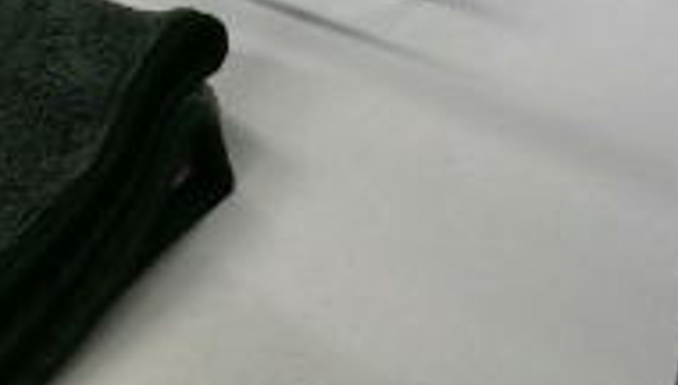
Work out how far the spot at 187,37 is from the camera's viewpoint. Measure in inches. Looks like 6.9 in.
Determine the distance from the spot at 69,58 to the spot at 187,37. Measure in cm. It's about 4.1 cm.
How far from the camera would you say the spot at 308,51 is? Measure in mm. Depth: 219 mm.
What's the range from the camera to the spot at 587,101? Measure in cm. 19.5 cm from the camera.
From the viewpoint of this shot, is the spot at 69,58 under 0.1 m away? No.
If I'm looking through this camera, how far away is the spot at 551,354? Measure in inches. Maybe 6.1 in.
